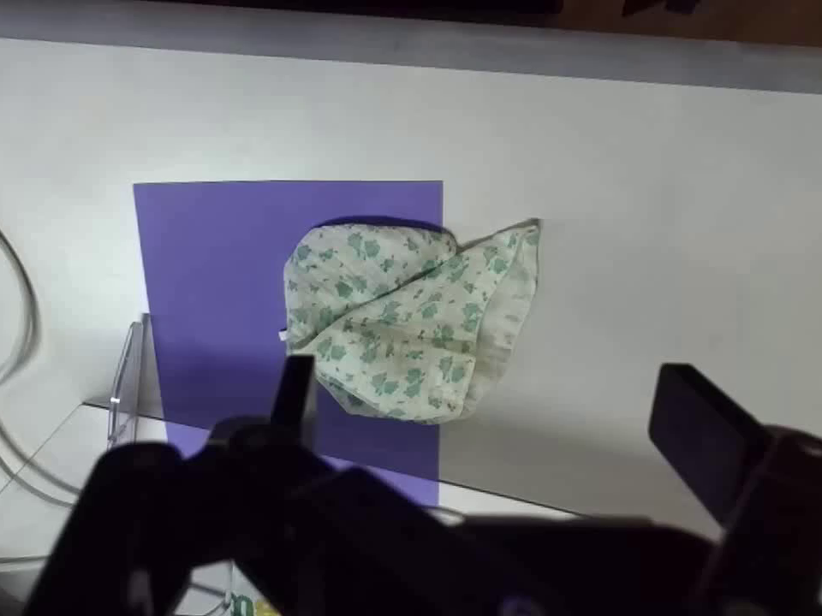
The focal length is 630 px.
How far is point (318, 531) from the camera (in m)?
0.091
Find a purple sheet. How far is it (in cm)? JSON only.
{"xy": [223, 229], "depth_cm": 53.4}
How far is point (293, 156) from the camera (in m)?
0.512
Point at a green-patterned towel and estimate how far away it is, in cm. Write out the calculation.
Location: (406, 302)
Edges: (288, 325), (522, 321)
Apparent size = sqrt((522 - 288)**2 + (325 - 321)**2) = 234 px
True size ~ 20.5 cm
Depth = focal length * true size / apparent size = 630 * 20.5 / 234 = 55.2 cm
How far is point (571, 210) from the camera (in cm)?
52.1
